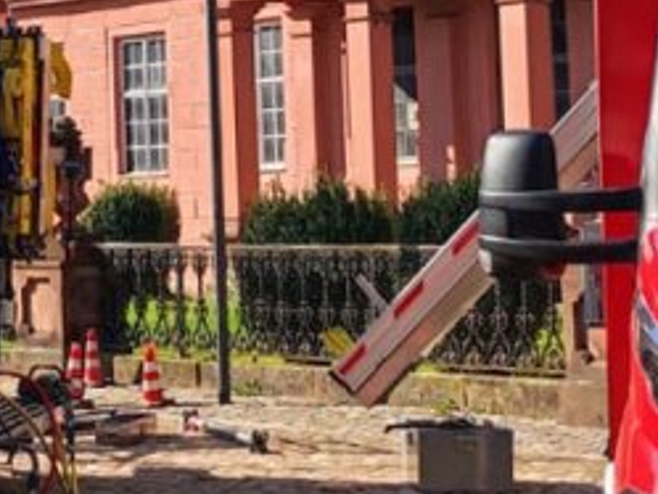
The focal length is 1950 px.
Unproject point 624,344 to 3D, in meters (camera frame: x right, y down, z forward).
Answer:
(0.82, 0.27, 5.64)

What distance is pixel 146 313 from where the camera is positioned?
62.7 feet

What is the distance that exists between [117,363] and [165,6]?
32.9 feet

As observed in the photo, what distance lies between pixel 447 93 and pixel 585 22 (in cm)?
208

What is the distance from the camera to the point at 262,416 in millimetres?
15631

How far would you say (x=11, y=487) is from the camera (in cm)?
1145

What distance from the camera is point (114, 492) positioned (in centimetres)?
1109

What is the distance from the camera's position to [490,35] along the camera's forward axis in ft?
79.4

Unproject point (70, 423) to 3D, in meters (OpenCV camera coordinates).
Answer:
(-1.51, 1.03, 11.26)

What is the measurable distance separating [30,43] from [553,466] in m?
4.40

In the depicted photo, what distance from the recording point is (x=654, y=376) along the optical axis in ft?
13.5

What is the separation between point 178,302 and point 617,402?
13.1 meters

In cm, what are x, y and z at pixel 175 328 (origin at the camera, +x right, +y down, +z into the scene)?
(-148, 78, 1870)

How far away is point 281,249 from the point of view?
686 inches

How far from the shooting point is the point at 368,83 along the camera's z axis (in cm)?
2465

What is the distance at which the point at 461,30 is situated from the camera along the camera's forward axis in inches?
965
